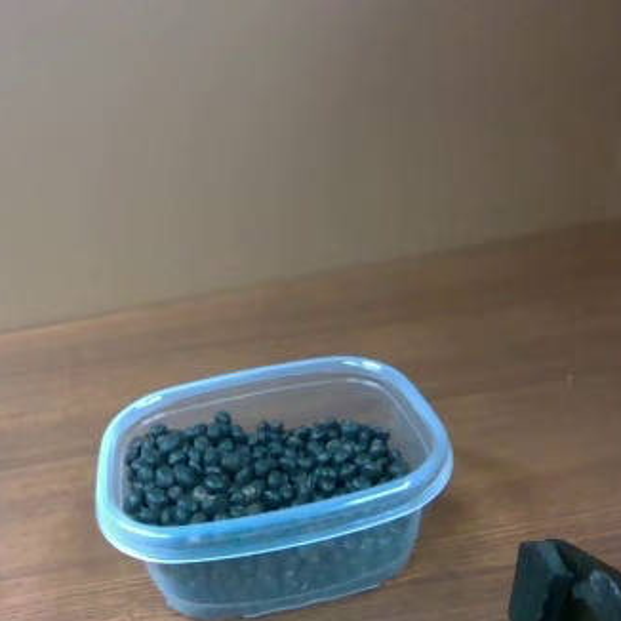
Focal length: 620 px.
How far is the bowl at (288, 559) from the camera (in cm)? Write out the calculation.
True span ≈ 15.2 cm
Edges: (98, 523), (451, 453)
Apparent span = √((451 − 98)² + (523 − 453)²) = 360 px
Distance from the camera = focal length × true span / apparent span = 620 × 15.2 / 360 = 26.2 cm
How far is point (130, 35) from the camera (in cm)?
51.5
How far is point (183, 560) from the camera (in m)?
0.24
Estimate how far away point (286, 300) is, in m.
0.59
